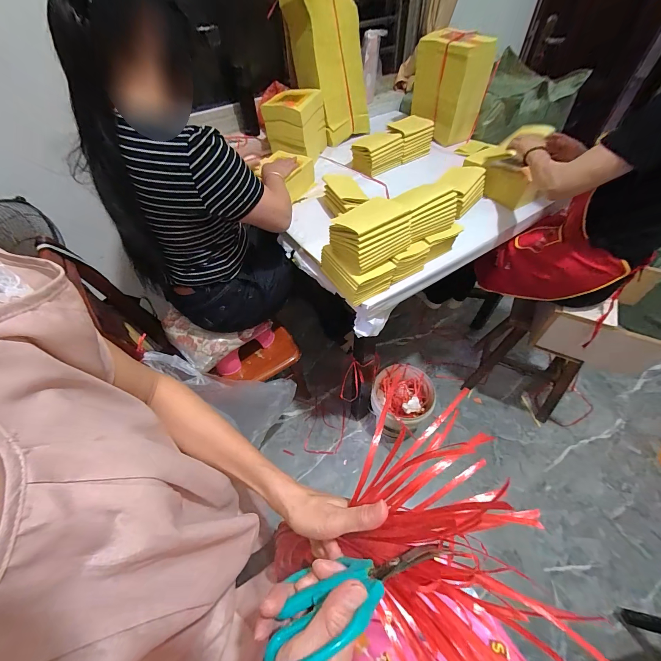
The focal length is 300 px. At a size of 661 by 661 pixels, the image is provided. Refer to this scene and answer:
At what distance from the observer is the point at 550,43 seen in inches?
58.39

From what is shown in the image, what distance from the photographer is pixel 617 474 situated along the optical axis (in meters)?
1.22

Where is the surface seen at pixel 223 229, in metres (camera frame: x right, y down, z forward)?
(-0.256, -0.241, 0.721)

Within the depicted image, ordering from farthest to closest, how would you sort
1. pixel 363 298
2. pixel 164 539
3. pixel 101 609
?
pixel 363 298, pixel 164 539, pixel 101 609

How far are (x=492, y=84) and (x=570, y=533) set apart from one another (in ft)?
5.85

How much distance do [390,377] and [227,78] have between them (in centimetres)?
134.3

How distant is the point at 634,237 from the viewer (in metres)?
0.76

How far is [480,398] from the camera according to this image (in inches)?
55.48

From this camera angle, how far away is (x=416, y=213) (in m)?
0.71

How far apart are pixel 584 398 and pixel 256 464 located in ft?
5.51

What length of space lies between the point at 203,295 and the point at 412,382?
2.859 ft

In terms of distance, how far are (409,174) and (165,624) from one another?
131.5 centimetres

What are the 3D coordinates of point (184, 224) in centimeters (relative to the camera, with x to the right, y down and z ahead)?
(-32.4, -23.3, 66.8)

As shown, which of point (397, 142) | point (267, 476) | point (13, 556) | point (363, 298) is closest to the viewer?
point (13, 556)

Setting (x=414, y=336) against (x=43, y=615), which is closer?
(x=43, y=615)

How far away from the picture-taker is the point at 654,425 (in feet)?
4.32

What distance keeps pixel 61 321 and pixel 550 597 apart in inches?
58.28

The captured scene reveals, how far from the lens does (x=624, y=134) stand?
0.66 metres

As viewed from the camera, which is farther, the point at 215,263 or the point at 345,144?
the point at 345,144

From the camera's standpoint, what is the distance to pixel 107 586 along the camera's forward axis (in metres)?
0.19

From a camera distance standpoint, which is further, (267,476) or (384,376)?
(384,376)

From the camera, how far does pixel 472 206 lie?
3.081 feet

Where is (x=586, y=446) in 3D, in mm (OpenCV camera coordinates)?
(1090, 495, 1287)
